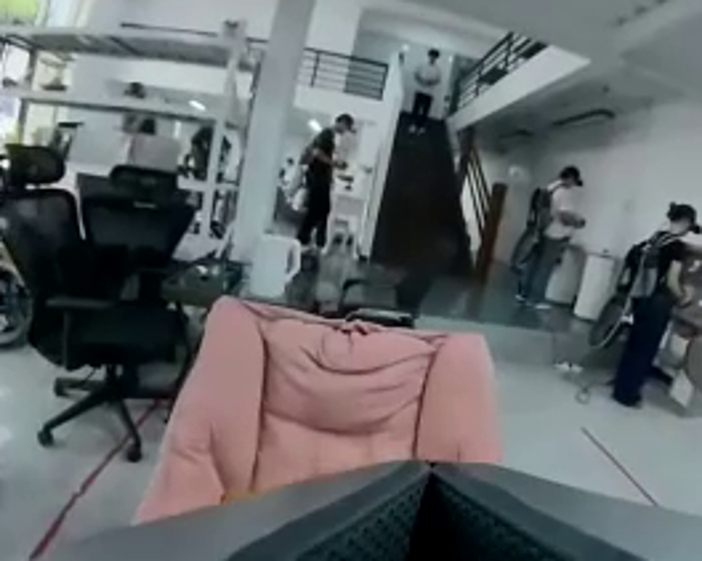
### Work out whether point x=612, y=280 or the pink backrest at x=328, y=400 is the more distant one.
Point x=612, y=280, I'd say.

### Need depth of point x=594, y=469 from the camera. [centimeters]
Around 192.2 cm.

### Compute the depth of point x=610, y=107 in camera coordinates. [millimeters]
Roughly 4336 mm.

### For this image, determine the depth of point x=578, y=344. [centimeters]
I'd estimate 338.8 cm.

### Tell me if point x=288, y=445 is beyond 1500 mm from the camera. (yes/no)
no

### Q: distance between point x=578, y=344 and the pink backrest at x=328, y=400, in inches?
roughly 130.5 in

